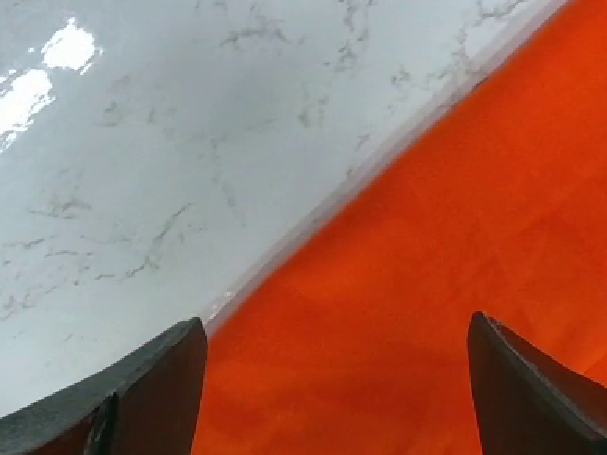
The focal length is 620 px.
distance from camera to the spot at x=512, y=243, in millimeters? 217 millimeters
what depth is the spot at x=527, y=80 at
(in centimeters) 21.0 centimeters
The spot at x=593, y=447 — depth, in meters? 0.073 meters
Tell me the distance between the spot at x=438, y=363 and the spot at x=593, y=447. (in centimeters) 14.3 centimeters
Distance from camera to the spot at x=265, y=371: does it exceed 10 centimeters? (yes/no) Yes
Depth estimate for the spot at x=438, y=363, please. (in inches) 8.4 inches
